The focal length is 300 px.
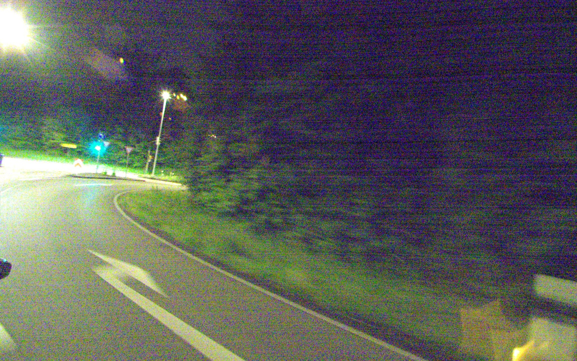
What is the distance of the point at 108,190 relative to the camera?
56.5 ft

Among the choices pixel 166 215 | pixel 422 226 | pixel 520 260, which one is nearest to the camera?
pixel 520 260

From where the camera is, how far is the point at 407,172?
360 inches

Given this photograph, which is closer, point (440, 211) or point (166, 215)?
point (440, 211)

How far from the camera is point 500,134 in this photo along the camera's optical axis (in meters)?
8.43

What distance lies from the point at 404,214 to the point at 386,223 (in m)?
0.77

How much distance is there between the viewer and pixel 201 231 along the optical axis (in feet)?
27.4

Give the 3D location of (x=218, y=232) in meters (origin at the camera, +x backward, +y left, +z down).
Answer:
(-8.77, 2.10, 1.23)

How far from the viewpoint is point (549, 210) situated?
243 inches

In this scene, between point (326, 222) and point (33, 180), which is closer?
point (326, 222)

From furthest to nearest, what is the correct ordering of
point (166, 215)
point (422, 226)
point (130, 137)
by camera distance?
point (130, 137), point (166, 215), point (422, 226)

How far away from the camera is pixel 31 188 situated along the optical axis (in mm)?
13039

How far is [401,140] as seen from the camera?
9.23 metres

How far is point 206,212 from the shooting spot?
14386mm

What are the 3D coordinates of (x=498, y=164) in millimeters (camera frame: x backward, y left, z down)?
(-6273, -4418, -491)

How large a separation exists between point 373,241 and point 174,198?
14931 millimetres

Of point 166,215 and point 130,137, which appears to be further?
point 130,137

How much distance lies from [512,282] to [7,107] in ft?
221

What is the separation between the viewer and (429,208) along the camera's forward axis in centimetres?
788

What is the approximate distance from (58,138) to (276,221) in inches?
2082

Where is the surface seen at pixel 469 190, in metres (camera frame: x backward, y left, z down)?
(-7.02, -4.25, 0.04)

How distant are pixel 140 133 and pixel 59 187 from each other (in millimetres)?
40286

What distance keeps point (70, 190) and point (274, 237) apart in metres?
11.6
